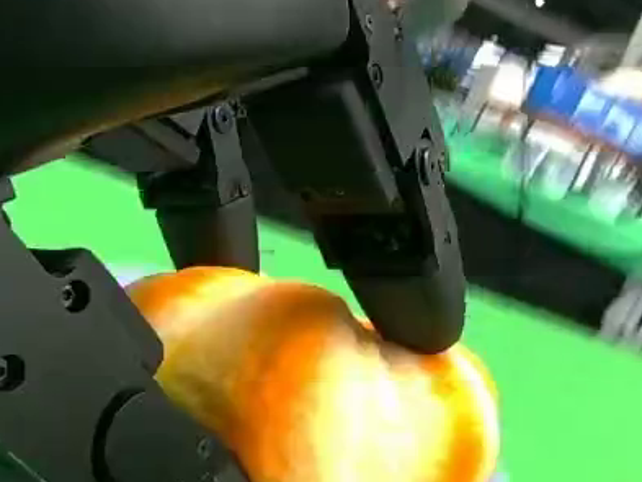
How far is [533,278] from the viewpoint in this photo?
2.947 ft

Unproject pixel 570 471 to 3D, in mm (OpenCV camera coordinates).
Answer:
(122, 112, 307)

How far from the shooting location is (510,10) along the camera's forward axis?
5.50m

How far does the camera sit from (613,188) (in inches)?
36.40

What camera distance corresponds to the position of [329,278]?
0.44m

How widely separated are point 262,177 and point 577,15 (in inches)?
217.30

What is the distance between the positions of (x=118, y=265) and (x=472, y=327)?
9.70 inches

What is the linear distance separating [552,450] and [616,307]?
26.13 inches

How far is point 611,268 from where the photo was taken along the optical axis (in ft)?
2.93

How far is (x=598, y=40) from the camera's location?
18.149 feet

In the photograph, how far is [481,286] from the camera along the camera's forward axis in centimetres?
90.2

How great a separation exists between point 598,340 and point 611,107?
0.51 m

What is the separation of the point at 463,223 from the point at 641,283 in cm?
27.9

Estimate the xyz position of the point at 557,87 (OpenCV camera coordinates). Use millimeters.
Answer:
(359, -234, 948)

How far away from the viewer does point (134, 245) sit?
368mm

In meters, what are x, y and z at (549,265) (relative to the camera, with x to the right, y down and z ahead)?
(0.323, 0.035, 0.891)

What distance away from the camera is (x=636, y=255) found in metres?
0.87
